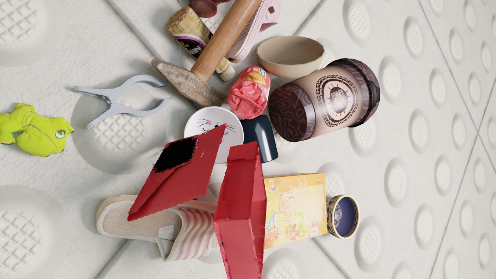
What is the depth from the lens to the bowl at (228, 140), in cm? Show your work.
Edges: (200, 109), (240, 144)
Actual size parallel to the image plane ≈ 10.6 cm
Apparent size = √((240 − 200)² + (144 − 109)²) = 53 px
Focal length ≈ 360 px
Distance from the camera = focal length × actual size / apparent size = 360 × 10.6 / 53 = 72.0 cm
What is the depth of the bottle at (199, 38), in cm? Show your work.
Edges: (174, 13), (232, 78)
Actual size parallel to the image plane ≈ 17.4 cm
Apparent size = √((232 − 174)² + (78 − 13)²) = 87 px
Distance from the camera = focal length × actual size / apparent size = 360 × 17.4 / 87 = 72.0 cm
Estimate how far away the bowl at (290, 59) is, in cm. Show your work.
Edges: (256, 53), (324, 53)
Actual size parallel to the image plane ≈ 15.5 cm
Apparent size = 324 − 256 = 68 px
Distance from the camera = focal length × actual size / apparent size = 360 × 15.5 / 68 = 82.1 cm
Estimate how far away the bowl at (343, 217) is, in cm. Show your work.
Edges: (343, 194), (343, 239)
Actual size parallel to the image plane ≈ 11.6 cm
Apparent size = 239 − 194 = 45 px
Distance from the camera = focal length × actual size / apparent size = 360 × 11.6 / 45 = 92.8 cm
